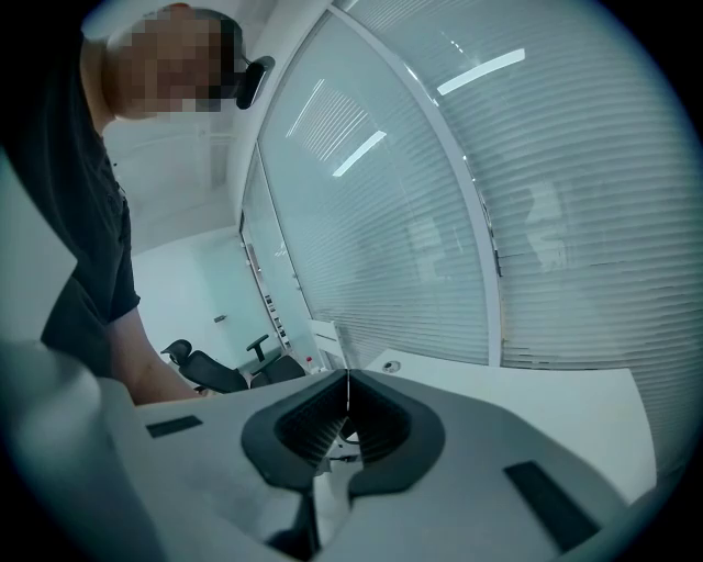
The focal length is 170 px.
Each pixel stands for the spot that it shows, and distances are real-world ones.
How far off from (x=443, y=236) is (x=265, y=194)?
1363mm

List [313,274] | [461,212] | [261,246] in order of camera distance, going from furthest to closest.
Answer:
[261,246]
[313,274]
[461,212]

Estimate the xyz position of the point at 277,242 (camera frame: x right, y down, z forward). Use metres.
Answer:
(-0.594, -0.332, 1.222)

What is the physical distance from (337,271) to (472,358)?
0.624 meters

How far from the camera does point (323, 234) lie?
754 millimetres

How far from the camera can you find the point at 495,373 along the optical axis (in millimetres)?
320

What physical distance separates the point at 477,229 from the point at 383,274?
0.326m

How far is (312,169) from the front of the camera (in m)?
0.663

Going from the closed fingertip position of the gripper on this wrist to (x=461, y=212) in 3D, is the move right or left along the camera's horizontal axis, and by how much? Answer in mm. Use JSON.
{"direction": "right", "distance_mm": 266}

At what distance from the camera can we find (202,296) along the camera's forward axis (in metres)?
2.175

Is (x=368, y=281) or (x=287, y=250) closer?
(x=368, y=281)

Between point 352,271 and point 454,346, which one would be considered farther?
point 352,271

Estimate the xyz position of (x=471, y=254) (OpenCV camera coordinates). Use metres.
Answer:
(0.289, -0.073, 0.351)

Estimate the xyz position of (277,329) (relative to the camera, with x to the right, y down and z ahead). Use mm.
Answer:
(-1383, 840, 2842)

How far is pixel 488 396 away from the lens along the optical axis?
0.274m

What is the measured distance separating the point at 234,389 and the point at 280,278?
3.187ft

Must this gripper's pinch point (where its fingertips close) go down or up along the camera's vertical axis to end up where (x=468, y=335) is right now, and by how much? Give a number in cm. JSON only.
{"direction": "down", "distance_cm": 9.4}

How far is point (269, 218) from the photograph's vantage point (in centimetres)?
122.1

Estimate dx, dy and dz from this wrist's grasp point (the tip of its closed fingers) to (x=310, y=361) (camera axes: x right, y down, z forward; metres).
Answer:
(-0.262, 0.439, 0.874)

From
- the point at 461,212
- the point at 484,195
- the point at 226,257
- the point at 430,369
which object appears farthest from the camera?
the point at 226,257

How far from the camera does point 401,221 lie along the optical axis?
1.511ft

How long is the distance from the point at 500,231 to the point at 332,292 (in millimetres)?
735

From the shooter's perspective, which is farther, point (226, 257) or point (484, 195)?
point (226, 257)

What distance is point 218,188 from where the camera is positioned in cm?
245.3

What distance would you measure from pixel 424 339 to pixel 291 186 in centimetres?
99.9

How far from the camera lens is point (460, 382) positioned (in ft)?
1.162

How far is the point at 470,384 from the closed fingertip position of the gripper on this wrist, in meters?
0.431
